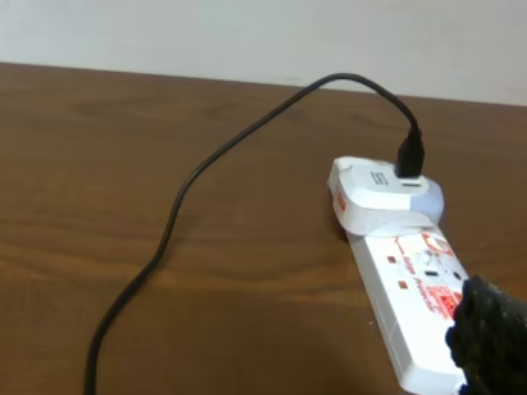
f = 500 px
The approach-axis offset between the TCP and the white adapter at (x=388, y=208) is 0.21 m.
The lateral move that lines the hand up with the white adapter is 0.13 m to the right.
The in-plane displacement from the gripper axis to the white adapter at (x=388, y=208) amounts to 0.13 m to the right and 0.10 m down.
